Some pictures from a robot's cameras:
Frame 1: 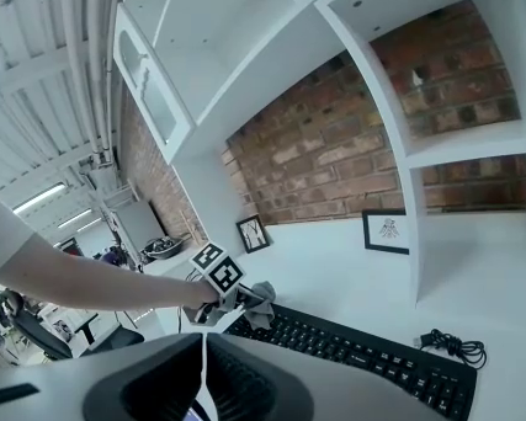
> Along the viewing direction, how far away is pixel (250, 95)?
approximately 18.9 inches
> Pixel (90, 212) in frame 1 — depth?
approximately 120.5 inches
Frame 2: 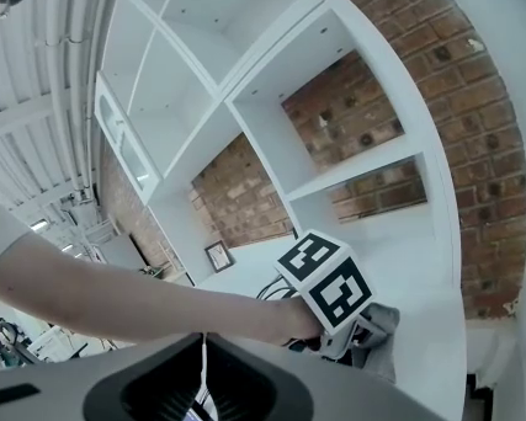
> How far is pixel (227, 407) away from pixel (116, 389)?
approximately 2.5 inches
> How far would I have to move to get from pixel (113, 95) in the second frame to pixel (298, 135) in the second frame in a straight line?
approximately 30.2 inches
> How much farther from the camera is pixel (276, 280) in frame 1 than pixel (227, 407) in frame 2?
19.4 inches
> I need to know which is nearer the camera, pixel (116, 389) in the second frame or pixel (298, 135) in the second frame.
pixel (116, 389) in the second frame
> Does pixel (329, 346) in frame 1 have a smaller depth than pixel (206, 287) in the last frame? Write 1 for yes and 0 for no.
1
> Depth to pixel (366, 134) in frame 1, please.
approximately 20.7 inches
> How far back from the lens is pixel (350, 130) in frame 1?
approximately 21.7 inches
